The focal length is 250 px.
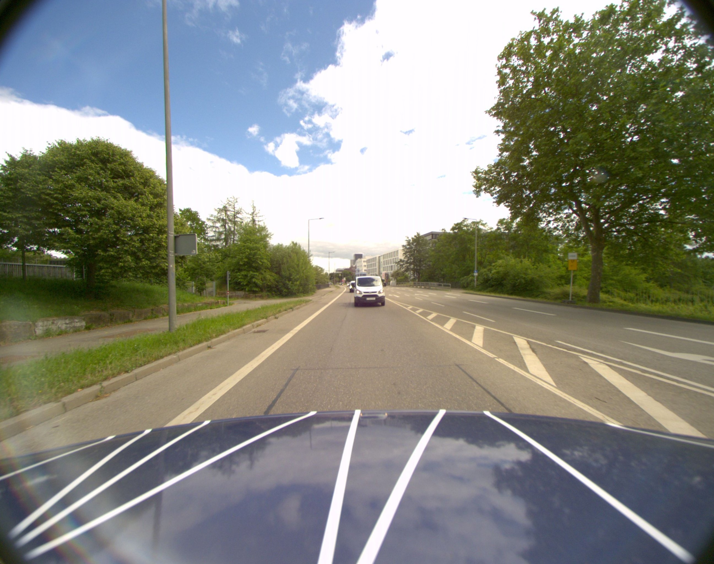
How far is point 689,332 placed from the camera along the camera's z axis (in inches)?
312

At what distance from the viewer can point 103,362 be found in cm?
475

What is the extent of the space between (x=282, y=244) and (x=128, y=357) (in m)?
29.5

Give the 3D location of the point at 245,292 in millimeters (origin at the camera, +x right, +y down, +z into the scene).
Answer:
(-12469, 863, 27698)

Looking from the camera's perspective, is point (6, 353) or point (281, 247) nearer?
point (6, 353)

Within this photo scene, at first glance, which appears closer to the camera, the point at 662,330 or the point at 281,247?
the point at 662,330

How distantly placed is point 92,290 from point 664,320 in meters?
24.8

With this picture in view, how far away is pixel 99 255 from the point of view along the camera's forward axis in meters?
10.4

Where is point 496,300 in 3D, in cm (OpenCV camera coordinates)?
(1112, 127, 2016)

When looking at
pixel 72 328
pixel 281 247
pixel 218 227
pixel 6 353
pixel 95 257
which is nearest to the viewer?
pixel 6 353

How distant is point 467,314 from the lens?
12036mm

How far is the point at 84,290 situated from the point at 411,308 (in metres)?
17.7

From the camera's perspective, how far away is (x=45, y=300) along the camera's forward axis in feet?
35.2

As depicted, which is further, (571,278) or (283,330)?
(571,278)

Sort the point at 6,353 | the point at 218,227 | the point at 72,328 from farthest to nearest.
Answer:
the point at 218,227, the point at 72,328, the point at 6,353

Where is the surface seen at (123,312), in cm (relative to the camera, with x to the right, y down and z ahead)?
(-1190, 141, 1271)

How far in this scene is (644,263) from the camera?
1495 centimetres

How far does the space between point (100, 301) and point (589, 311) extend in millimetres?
24980

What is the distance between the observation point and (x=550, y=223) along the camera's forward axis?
18424 millimetres

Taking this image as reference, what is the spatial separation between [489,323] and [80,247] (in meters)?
16.7

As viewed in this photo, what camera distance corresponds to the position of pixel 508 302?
60.3ft

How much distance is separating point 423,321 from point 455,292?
2518 cm

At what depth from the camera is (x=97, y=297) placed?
1317 centimetres
